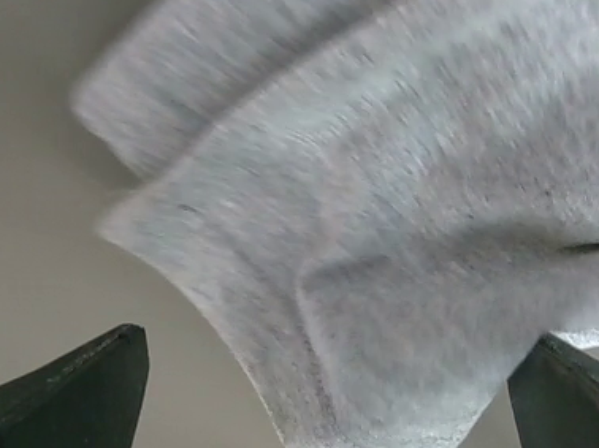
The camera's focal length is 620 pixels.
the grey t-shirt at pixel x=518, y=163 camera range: 132mm
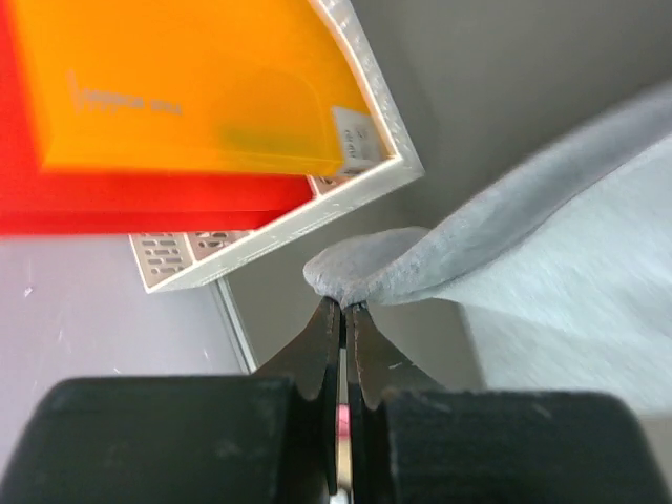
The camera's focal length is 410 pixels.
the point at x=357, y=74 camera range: 369mm
